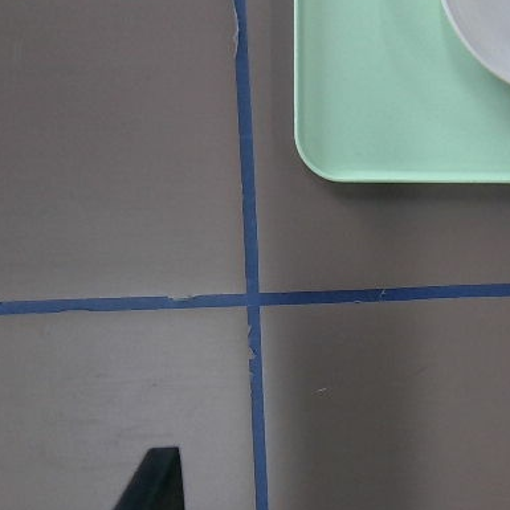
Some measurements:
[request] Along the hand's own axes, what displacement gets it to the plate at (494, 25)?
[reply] right 10.7cm; up 18.2cm; forward 33.8cm
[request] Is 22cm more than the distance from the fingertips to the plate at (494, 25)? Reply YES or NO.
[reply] NO
